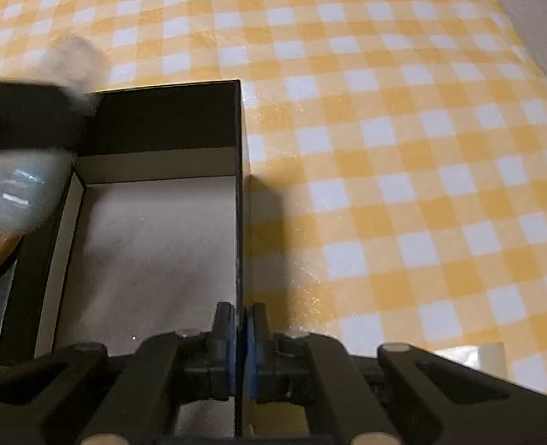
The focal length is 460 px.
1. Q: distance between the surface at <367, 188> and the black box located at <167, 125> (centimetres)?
11.0 centimeters
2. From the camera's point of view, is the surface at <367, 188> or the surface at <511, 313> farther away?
the surface at <367, 188>
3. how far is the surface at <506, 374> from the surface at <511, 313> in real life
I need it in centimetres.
3.2 centimeters
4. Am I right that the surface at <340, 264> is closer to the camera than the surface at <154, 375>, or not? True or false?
false
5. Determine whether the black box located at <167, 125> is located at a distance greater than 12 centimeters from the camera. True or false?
true
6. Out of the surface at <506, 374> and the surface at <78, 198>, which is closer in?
the surface at <506, 374>
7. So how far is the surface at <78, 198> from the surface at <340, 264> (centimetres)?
14.3 centimeters
